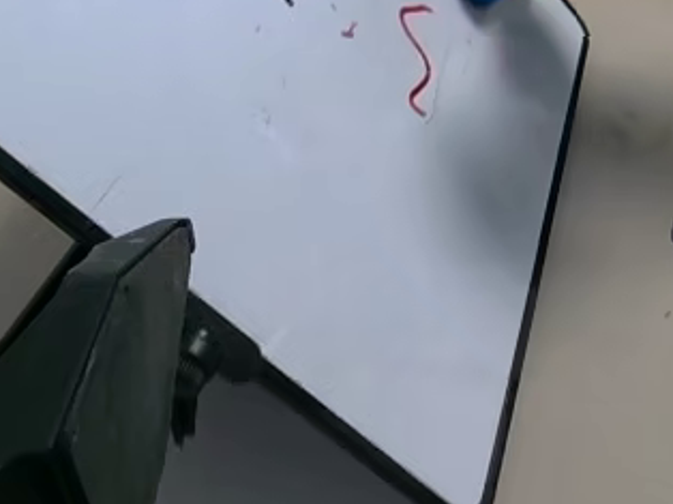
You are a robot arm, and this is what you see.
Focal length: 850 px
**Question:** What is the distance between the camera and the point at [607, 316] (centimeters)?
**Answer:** Approx. 13.4 cm

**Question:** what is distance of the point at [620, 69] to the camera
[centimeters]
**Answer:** Approx. 17.5 cm

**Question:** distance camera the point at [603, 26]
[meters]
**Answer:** Approx. 0.185 m

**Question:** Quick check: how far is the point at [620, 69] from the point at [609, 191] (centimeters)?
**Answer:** Approx. 3.8 cm

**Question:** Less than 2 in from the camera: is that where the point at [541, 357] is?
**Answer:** No

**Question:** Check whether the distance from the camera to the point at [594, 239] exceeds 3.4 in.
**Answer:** Yes

